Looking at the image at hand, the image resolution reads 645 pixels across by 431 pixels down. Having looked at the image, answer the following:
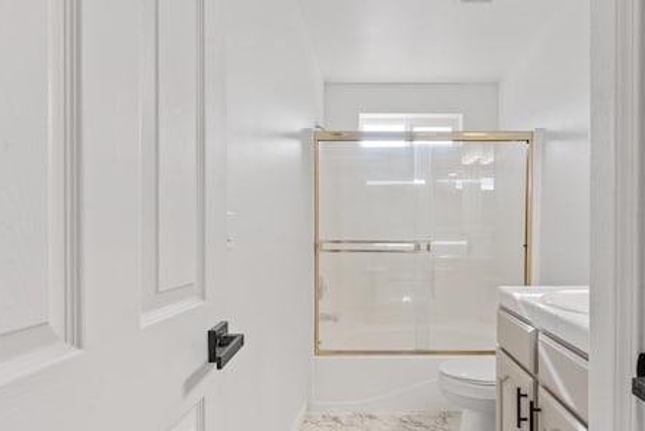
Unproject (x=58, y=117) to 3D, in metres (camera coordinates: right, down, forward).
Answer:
(-0.25, -0.09, 0.47)

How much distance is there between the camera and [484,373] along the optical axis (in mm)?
2150

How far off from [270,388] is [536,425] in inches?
44.9

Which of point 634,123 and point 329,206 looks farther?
point 329,206

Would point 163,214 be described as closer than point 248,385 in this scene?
Yes

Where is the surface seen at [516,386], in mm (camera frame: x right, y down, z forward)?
(666, 588, 1435)

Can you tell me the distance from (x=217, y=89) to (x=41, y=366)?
0.64 m

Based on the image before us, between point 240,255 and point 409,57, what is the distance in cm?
223

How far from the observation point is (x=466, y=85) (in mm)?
3711

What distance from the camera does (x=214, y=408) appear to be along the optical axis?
876mm

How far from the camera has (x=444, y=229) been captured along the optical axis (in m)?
3.02

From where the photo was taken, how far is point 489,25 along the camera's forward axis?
263cm

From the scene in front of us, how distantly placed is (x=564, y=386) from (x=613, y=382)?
0.43m

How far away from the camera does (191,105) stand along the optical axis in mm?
802

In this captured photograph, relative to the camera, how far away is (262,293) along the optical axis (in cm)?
186

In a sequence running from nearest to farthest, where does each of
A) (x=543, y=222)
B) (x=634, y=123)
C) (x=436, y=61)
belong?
(x=634, y=123), (x=543, y=222), (x=436, y=61)

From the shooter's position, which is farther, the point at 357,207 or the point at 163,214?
the point at 357,207

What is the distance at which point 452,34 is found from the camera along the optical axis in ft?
9.07

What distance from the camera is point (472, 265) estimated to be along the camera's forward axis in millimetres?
2969

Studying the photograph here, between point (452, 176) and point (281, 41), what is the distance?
4.86 ft

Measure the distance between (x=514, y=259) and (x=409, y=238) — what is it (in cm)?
72

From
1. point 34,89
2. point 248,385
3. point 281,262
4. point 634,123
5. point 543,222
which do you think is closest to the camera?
point 34,89

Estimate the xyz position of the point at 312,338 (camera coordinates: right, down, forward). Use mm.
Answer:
(-57, 811, 2923)
